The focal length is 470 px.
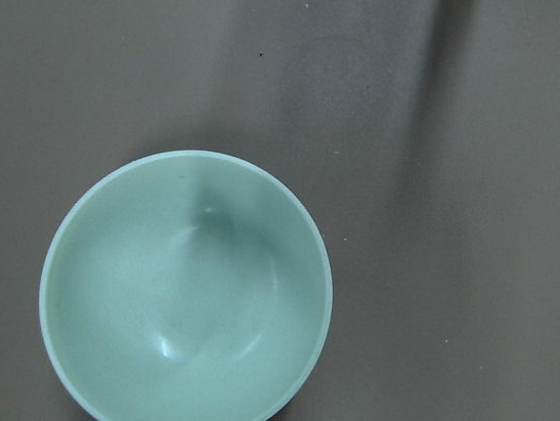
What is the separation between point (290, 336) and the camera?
0.809 feet

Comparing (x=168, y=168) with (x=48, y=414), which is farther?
(x=48, y=414)

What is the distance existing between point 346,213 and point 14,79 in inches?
8.53

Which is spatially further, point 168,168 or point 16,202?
point 16,202

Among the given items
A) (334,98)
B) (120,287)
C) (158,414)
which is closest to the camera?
(158,414)

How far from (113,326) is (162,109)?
0.129 m

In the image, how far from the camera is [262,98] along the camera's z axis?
0.289m

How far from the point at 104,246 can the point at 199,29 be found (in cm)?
14.5

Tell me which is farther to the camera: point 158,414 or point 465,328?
point 465,328

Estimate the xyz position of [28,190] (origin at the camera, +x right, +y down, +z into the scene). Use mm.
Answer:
(-148, -12, 282)

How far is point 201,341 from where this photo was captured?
0.267 meters

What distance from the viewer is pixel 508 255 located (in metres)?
0.277

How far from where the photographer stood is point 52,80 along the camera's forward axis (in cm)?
29.0

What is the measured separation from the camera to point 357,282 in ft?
0.904

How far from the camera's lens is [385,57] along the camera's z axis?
11.52 inches

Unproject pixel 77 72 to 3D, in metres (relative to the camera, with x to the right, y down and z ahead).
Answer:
(-0.123, -0.084, 0.291)

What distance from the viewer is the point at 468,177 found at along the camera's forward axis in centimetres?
28.3

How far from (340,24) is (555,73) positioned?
0.138 meters

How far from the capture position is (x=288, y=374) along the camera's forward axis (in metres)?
0.229

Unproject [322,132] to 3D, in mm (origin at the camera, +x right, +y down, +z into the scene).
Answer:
(26, -47, 287)

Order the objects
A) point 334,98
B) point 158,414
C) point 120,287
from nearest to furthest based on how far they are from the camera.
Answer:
point 158,414, point 120,287, point 334,98

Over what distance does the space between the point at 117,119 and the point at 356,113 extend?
145 millimetres

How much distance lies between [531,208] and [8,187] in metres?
0.311
